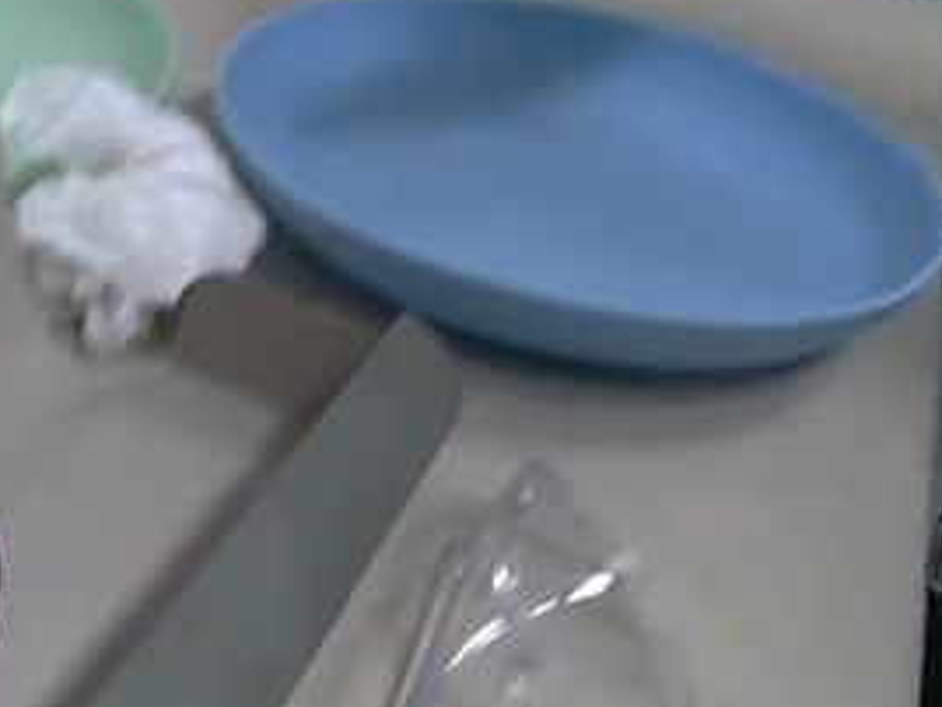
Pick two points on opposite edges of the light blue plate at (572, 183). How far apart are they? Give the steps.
Real span ~ 18.5 cm
Edge pixels: (217, 98), (936, 270)
Span in pixels = sqrt((936 - 217)**2 + (270 - 98)**2) = 739 px
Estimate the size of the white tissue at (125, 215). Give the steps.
Real span ~ 5.7 cm
Edge pixels: (32, 75), (179, 296)
Span in pixels = sqrt((179 - 32)**2 + (296 - 75)**2) = 265 px
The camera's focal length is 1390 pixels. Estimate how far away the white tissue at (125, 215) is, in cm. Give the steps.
Depth = focal length * real span / span in pixels = 1390 * 5.7 / 265 = 29.9 cm
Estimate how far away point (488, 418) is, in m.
0.295
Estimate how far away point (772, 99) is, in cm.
42.1
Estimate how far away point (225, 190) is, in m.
0.307
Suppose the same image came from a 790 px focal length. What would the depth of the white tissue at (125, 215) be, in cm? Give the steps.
Depth = focal length * real span / span in pixels = 790 * 5.7 / 265 = 17.0 cm
